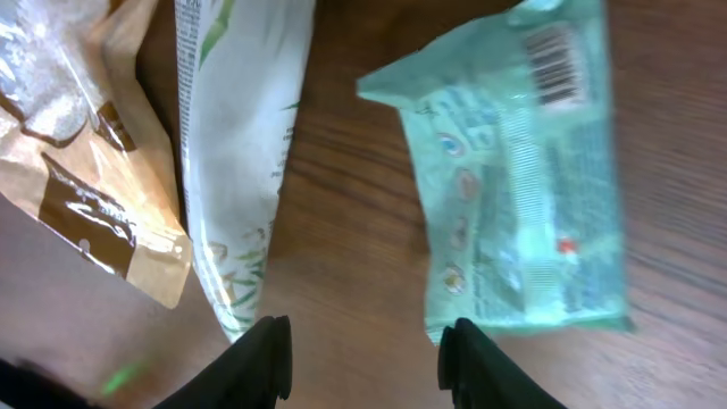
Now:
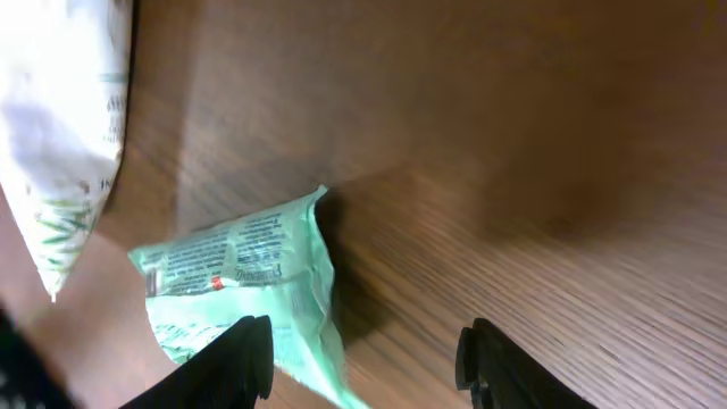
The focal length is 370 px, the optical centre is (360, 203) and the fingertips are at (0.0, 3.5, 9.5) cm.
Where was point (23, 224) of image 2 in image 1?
[215, 289]
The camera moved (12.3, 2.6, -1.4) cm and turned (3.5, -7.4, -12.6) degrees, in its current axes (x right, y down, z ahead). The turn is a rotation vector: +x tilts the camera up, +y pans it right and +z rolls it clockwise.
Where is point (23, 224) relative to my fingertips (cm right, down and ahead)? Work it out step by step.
Same point in image 1: (215, 289)
Lens distortion: small
Without the rotation = (215, 289) rotated by (-3.5, 7.4, 12.6) degrees = (249, 281)
Disparity in x = 249 - 23 = 226 px
Pixels from centre = 249 - 360 = -111 px
Depth = (focal length · move right - pixels from centre · move ahead) / disparity = (370 · 12.3 - (-111) · (-1.4)) / 226 = (4551 - 155.4) / 226 = 4395.6 / 226 = 19.4 cm
Right of the camera ≈ -17.9 cm
Down from the camera ≈ 1.1 cm
Offset = (right, down, depth) - fingertips = (-17.9, 1.1, 19.4) - (0.0, 3.5, 9.5) = (-17.9, -2.4, 9.9) cm
Would closing now pinch that exact spot? no
